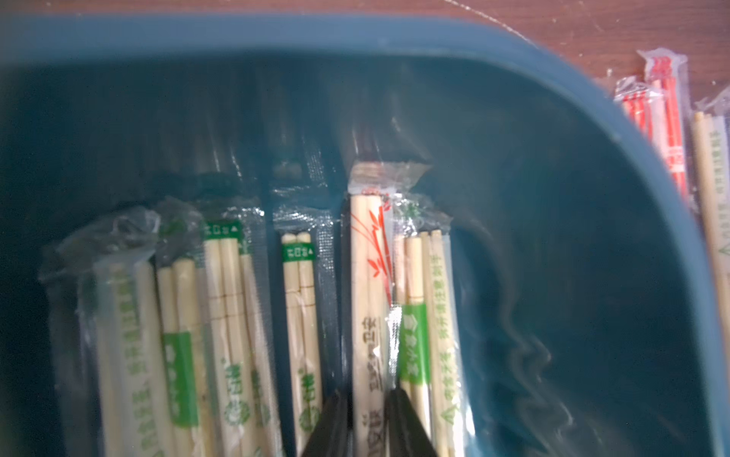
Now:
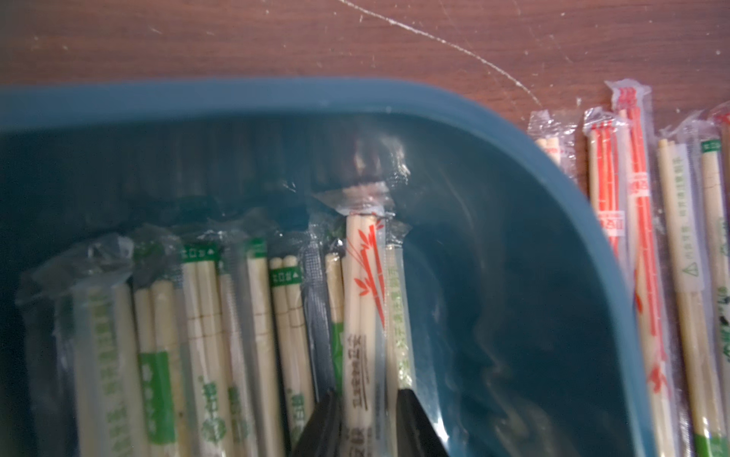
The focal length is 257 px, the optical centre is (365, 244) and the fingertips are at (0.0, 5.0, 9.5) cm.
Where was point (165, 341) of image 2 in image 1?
[188, 321]
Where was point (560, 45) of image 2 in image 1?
[590, 12]
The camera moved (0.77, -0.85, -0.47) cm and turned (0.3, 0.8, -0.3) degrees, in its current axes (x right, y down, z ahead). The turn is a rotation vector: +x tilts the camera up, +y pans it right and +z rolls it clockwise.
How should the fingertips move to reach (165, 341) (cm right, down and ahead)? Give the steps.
Match in image 1: (188, 321)
Lens distortion: small, but non-square pixels can throw off triangulation
Depth by eye ≈ 8.4 cm
Right of the camera ≈ -6.5 cm
Down from the camera ≈ 2.9 cm
From the fingertips = (right, down, depth) − fingertips = (-6.5, 2.9, 8.4) − (0.0, 5.0, 9.5) = (-6.5, -2.1, -1.1) cm
Between the fingers? no
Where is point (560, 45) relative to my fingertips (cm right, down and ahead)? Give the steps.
Match in image 1: (590, 12)
Lens distortion: small
Corrected for the turn = (590, 12) rotated by (-0.3, -0.8, 0.3) degrees = (584, 18)
Parallax in y = 18 − 45 = -27 px
Pixels from centre = 18 − 244 = -226 px
Depth = (focal length × move down − pixels from centre × move ahead) / parallax = (257 × (-0.85) − (-226) × (-0.47)) / (-27) = (-218.45 − 106.22) / (-27) = -324.67 / (-27) = 12.0 cm
Right of the camera ≈ 9.1 cm
Down from the camera ≈ -8.8 cm
From the fingertips = (right, down, depth) − fingertips = (9.1, -8.8, 12.0) − (0.0, 5.0, 9.5) = (9.1, -13.8, 2.5) cm
Between the fingers? no
